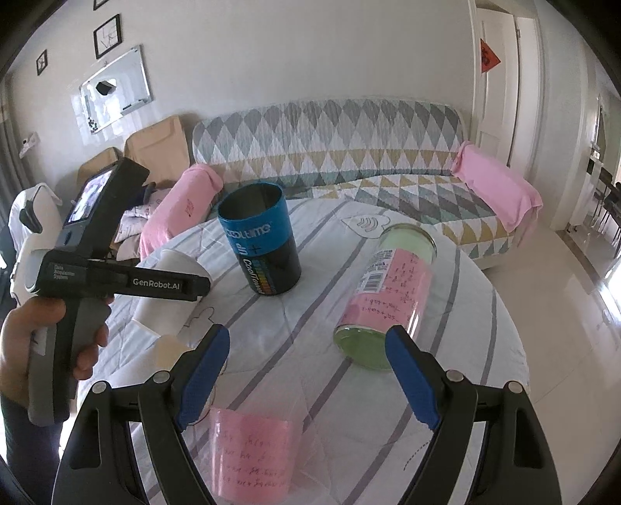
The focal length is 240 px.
distance camera the upside-down pink cup at (252, 450)
The camera depth at the upside-down pink cup at (252, 450) is 11.1 cm.
I'd like the distance from the camera to the patterned sofa at (329, 143).
The z-distance from the camera to the patterned sofa at (329, 143) is 110.8 cm.
What is the depth value of point (186, 172)?
Along the camera's viewing axis, point (186, 172) is 105.1 cm out.
For this image, determine the depth of point (230, 150).
Point (230, 150) appears at a camera distance of 109.0 cm.
Which has the larger depth value, point (232, 169) or point (303, 336)?
Depth comparison of point (232, 169) and point (303, 336): the farther is point (232, 169).
Estimate the distance from the camera to point (291, 185).
The depth of point (291, 185) is 121.2 cm.
Not the pixel distance, the real one: how far is the upside-down pink cup at (252, 450) from the patterned sofa at (329, 143)?
The patterned sofa at (329, 143) lies at a distance from the upside-down pink cup at (252, 450) of about 125.2 cm.
Which lies at the greater depth: point (493, 172) or point (297, 335)?
Between point (493, 172) and point (297, 335), the greater distance from the camera belongs to point (493, 172).
